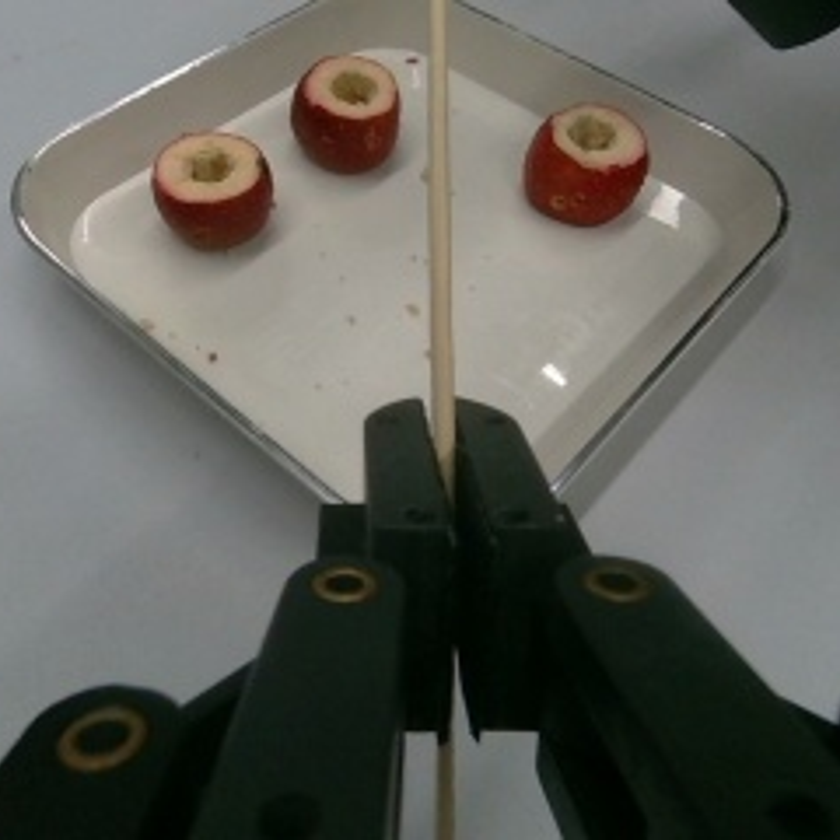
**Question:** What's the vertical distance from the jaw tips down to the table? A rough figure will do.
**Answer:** 43 mm.

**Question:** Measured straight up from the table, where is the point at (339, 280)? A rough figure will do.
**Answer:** 0 mm.

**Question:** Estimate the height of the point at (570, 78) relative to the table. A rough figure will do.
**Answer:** 15 mm.

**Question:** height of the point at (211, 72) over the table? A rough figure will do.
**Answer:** 16 mm.

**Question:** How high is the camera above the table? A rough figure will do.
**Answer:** 141 mm.

